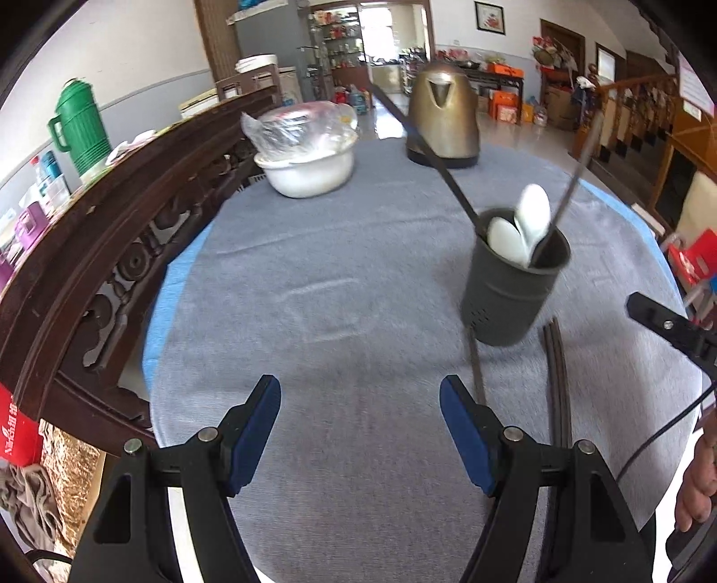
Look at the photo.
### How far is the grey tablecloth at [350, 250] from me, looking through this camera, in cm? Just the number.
34.6

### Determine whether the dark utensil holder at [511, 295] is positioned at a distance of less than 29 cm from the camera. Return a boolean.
True

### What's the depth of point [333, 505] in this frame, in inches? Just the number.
6.7

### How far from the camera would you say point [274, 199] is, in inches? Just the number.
18.4

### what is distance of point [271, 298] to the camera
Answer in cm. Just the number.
31.0

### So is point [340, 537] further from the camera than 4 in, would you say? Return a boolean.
True

